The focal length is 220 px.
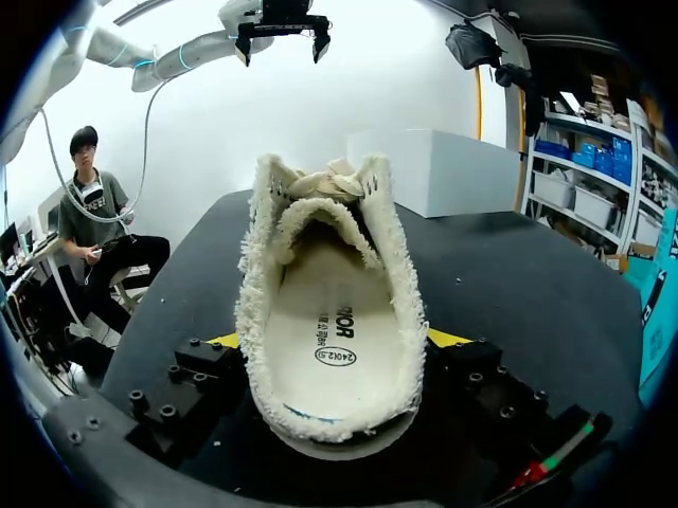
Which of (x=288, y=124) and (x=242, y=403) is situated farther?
(x=288, y=124)

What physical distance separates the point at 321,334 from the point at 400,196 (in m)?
0.352

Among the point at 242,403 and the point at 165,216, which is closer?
the point at 242,403

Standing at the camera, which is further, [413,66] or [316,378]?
[413,66]

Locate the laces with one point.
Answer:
(323,186)

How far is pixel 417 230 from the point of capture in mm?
287

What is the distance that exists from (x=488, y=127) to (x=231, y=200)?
203.7 centimetres

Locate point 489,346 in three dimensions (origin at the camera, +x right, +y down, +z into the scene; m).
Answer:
(0.063, 0.040, 0.073)

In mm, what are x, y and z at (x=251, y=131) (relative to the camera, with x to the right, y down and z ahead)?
(-576, -771, 1207)

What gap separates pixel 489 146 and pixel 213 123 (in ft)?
4.916

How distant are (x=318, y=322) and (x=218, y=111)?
1.559m

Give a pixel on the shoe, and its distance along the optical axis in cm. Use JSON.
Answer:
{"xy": [335, 318], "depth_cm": 10.0}

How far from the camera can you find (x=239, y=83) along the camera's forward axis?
3.353 feet

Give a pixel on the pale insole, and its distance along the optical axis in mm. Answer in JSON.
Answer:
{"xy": [328, 339], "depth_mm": 89}

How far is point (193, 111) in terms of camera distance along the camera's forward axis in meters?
1.007

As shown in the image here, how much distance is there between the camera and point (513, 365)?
93mm

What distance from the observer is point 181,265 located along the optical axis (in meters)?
0.211

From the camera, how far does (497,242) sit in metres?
0.250

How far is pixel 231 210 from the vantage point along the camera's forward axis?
16.09 inches

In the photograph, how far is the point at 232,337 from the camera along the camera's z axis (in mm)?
94
